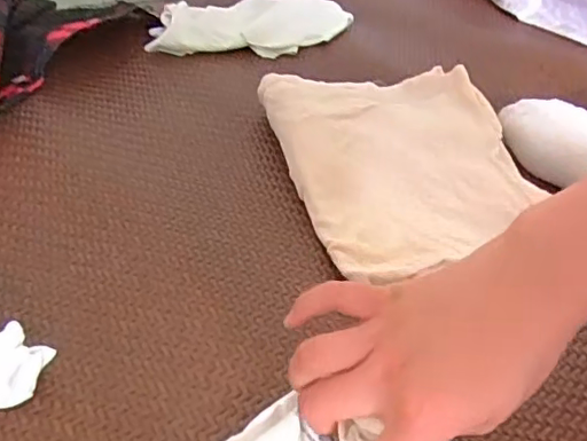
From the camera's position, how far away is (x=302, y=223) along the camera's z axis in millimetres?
454

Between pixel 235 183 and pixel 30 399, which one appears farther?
pixel 235 183

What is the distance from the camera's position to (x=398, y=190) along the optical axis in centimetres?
46.2

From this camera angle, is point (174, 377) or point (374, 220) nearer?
point (174, 377)

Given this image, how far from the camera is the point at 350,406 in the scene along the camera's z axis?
0.292 meters

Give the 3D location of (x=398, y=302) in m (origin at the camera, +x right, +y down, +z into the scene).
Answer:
(0.048, 0.038, 0.295)

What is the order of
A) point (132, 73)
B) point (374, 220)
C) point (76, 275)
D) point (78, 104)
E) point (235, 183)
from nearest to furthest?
point (76, 275) < point (374, 220) < point (235, 183) < point (78, 104) < point (132, 73)

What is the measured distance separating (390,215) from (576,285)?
0.631 feet

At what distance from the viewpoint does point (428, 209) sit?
0.454m

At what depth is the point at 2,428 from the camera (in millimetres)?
312

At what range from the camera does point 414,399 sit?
0.273 metres

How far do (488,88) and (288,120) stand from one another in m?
0.291

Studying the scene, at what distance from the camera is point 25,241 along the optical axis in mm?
416

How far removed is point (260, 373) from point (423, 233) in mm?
155

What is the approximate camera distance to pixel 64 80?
22.62 inches

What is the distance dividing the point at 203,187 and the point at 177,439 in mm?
207

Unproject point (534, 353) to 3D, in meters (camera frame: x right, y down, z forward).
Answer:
(0.101, 0.056, 0.267)

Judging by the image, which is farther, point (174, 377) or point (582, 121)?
point (582, 121)

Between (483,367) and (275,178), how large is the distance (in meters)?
0.259

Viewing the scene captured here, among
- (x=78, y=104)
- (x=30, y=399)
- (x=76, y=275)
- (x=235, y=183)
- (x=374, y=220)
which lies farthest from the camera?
(x=78, y=104)

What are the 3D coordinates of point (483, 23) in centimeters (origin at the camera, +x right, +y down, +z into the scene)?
(23.7, -24.7, 79.2)

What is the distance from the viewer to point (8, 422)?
31.5cm

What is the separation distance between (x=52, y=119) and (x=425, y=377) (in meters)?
0.386
